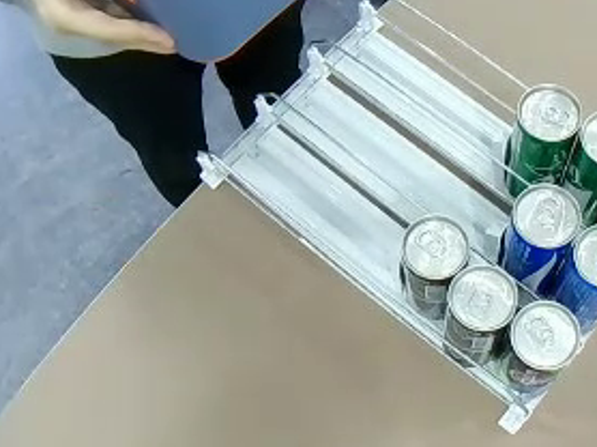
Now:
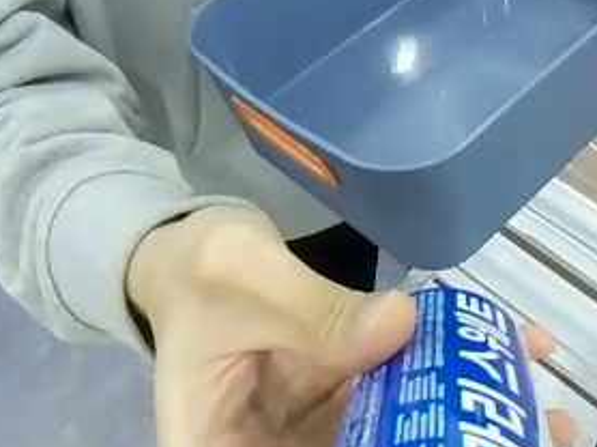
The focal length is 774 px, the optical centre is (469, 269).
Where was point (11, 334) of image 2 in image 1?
out of view
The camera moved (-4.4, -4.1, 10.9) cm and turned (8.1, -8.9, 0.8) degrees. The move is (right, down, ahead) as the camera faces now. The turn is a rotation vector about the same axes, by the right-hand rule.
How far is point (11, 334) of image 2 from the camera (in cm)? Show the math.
In image 1: out of view, so can't triangulate
Depth by eye ≈ 166.7 cm
